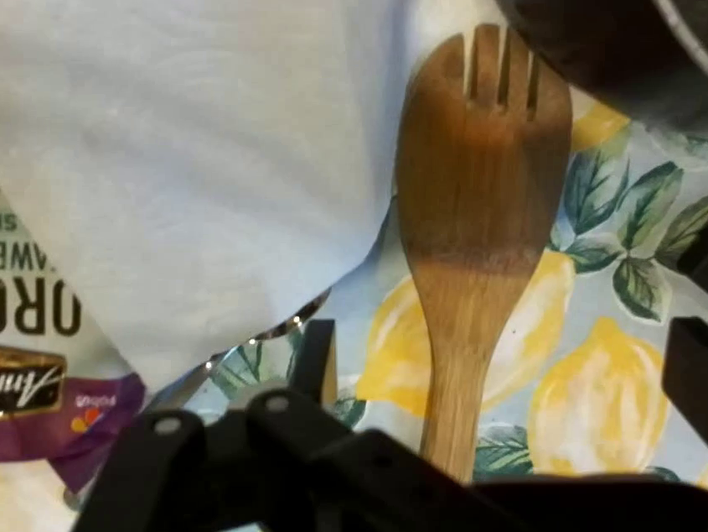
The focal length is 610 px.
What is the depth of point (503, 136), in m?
0.207
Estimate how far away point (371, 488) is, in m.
0.085
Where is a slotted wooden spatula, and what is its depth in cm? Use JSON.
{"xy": [478, 192], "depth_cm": 21.0}
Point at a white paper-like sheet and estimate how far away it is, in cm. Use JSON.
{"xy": [184, 142], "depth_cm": 14.6}
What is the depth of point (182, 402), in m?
0.217
